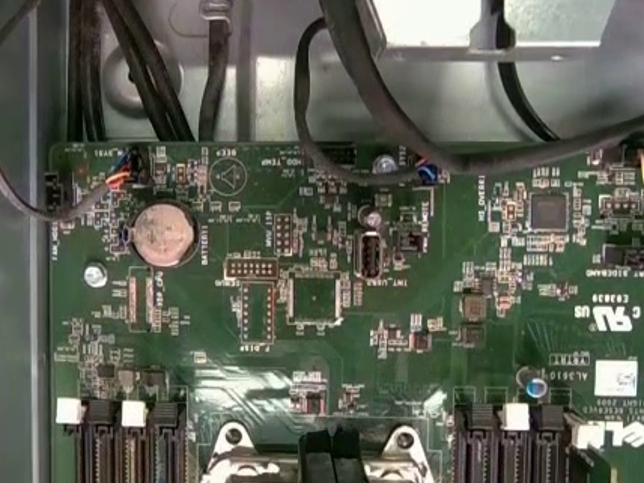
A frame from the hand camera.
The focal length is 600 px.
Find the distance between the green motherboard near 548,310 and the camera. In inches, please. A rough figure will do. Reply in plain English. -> The distance between the lens and the green motherboard near 548,310 is 7 in.
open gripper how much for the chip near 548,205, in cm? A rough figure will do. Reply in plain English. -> To grasp the chip near 548,205, the gripper must open about 1 cm.
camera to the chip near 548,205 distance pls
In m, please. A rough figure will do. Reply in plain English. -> The distance between the lens and the chip near 548,205 is 0.19 m.
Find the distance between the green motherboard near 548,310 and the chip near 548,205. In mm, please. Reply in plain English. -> The 3D distance between the green motherboard near 548,310 and the chip near 548,205 comes to 33 mm.
